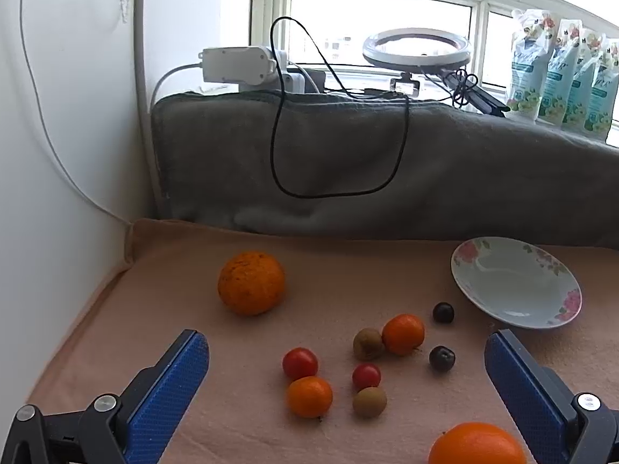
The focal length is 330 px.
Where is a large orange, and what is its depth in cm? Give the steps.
Pixel: (250, 278)
Opposite edges: (251, 251), (251, 315)
Size in the image = 315 − 251 = 64 px
True size ≈ 6.7 cm
Depth = focal length × true size / size in the image = 330 × 6.7 / 64 = 34.5 cm
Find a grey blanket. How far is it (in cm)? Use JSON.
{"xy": [471, 173], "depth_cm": 38.9}
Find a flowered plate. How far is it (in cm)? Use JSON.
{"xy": [513, 280], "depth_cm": 39.4}
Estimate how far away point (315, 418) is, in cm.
23.7
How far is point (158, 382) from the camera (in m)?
0.07
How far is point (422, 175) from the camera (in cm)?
39.2
